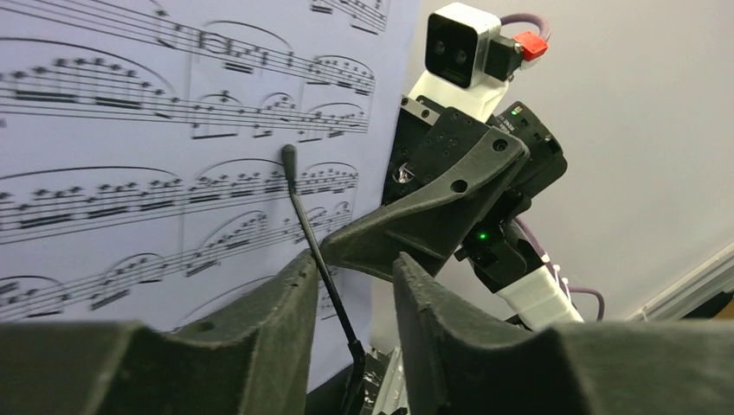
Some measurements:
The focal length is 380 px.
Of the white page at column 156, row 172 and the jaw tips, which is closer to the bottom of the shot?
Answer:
the jaw tips
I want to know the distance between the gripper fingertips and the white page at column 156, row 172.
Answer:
7.6 cm
